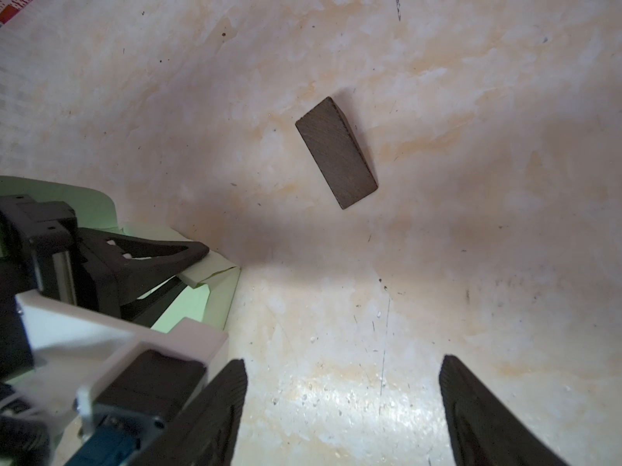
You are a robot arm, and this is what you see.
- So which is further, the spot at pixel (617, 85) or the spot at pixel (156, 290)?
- The spot at pixel (156, 290).
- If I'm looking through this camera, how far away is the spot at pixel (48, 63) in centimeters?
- Approx. 44.0 centimeters.
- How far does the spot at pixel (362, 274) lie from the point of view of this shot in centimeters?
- Approx. 17.5 centimeters.
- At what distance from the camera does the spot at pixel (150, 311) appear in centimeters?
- Approx. 18.3 centimeters.
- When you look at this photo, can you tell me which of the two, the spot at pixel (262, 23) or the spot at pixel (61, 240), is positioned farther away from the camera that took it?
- The spot at pixel (262, 23).
